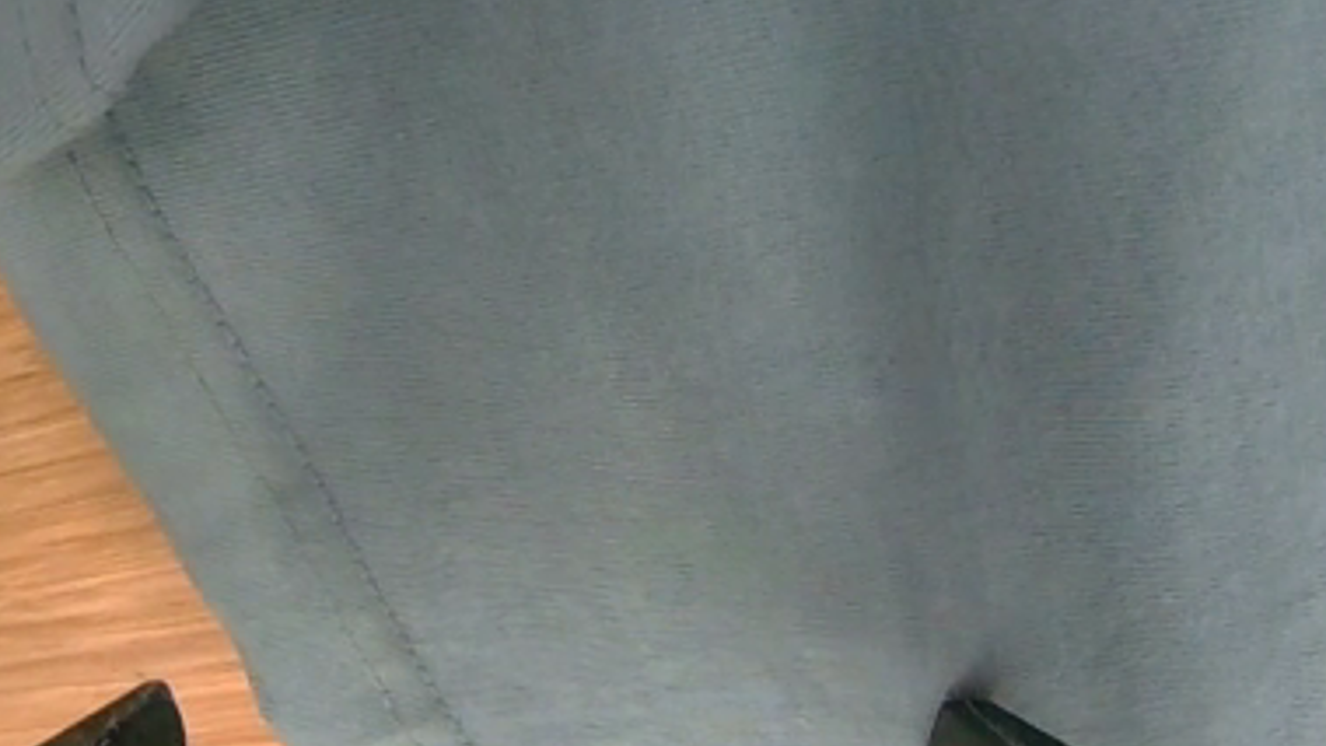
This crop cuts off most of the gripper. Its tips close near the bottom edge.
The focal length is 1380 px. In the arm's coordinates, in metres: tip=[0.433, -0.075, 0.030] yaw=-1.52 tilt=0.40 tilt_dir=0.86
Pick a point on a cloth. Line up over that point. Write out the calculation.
Cloth: at (715, 232)
Where the gripper would land: (605, 641)
Offset right in the picture ~ 0.011 m
Offset up in the picture ~ 0.053 m
Picture right, in the arm's axes = (cos(yaw), sin(yaw)) = (cos(-1.52), sin(-1.52)) = (0.051, -0.999)
Picture up, in the arm's axes = (-sin(yaw), cos(yaw)) = (0.999, 0.051)
Move = offset right * picture right + offset up * picture up = 0.011 * (0.051, -0.999) + 0.053 * (0.999, 0.051) = (0.054, -0.008) m
Target = tip + move = (0.433, -0.075) + (0.054, -0.008) = (0.487, -0.083) m
Length of the move = sqrt(0.054**2 + (-0.008)**2) = 0.055 m
Lined up already (within 0.02 m)? 0.055 >= 0.02, so no
